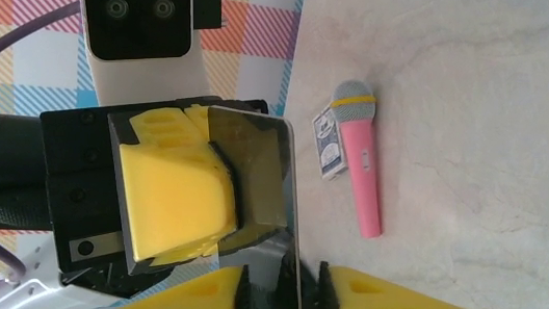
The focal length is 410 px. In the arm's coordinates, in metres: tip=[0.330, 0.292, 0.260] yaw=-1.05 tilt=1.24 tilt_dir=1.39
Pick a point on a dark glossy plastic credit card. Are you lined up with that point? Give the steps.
Dark glossy plastic credit card: at (256, 163)
Going straight down, the gripper lands at: (283, 287)
Error right in the image ≈ 0.000 m
Error up in the image ≈ 0.028 m
Image right, in the arm's axes = (cos(yaw), sin(yaw)) = (cos(-1.05), sin(-1.05)) = (0.498, -0.867)
Image up, in the arm's axes = (-sin(yaw), cos(yaw)) = (0.867, 0.498)
Move = error right · image right + error up · image up = 0.000 · (0.498, -0.867) + 0.028 · (0.867, 0.498) = (0.024, 0.014) m
New position = tip + move = (0.330, 0.292) + (0.024, 0.014) = (0.354, 0.306) m
Distance to move = √(0.024² + 0.014²) = 0.028 m
Lined up (within 0.02 m)? 0.028 ≥ 0.02, so no
